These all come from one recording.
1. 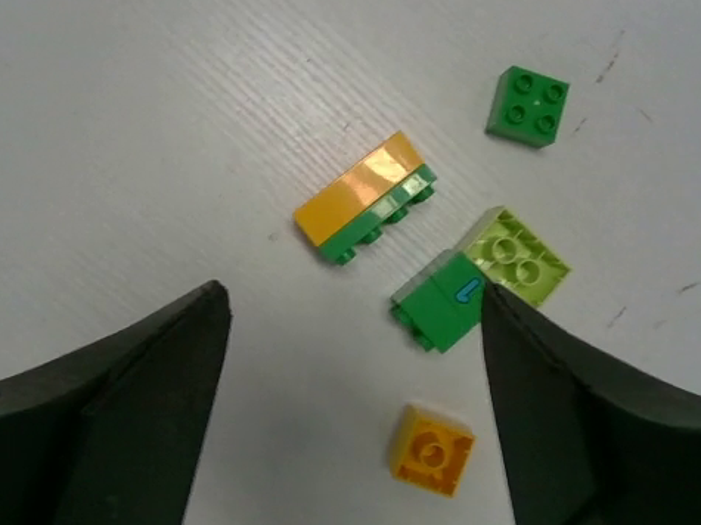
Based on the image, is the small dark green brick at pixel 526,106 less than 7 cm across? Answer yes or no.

yes

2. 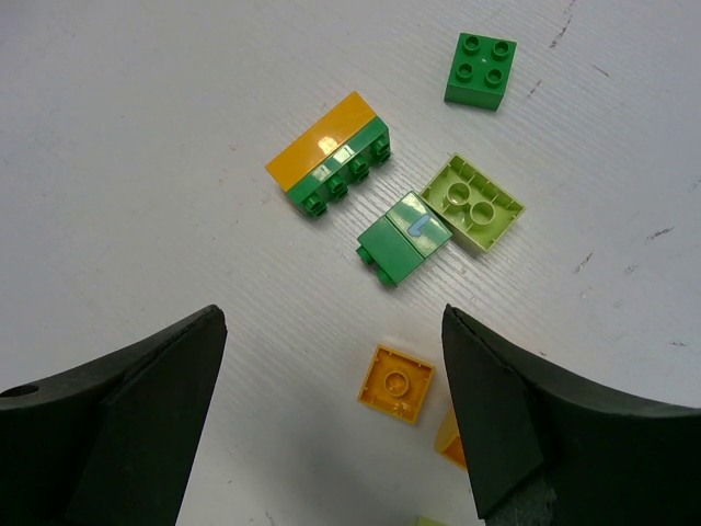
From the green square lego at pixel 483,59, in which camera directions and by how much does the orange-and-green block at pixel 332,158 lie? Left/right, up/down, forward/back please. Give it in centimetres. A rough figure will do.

left: 8 cm, down: 6 cm, back: 1 cm

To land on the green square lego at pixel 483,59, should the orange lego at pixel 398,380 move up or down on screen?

up

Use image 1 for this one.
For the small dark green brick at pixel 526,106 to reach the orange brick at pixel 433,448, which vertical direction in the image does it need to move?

down

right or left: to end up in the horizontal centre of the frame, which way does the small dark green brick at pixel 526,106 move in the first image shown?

left

